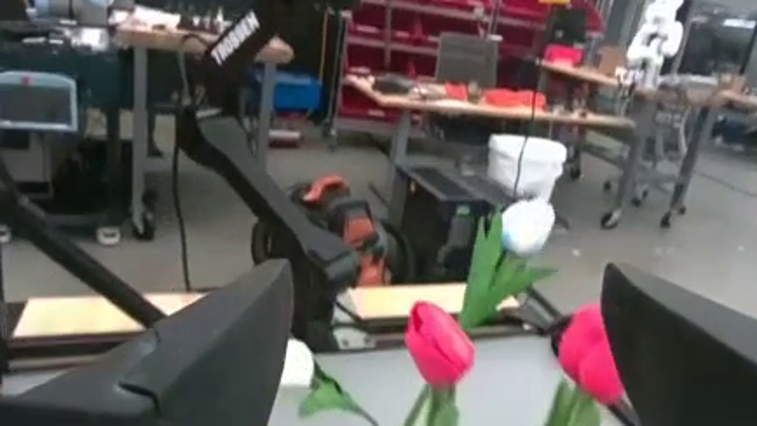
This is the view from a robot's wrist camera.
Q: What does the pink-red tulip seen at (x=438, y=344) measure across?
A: ~3.0 cm
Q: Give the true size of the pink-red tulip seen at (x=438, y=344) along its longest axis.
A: ~4.5 cm
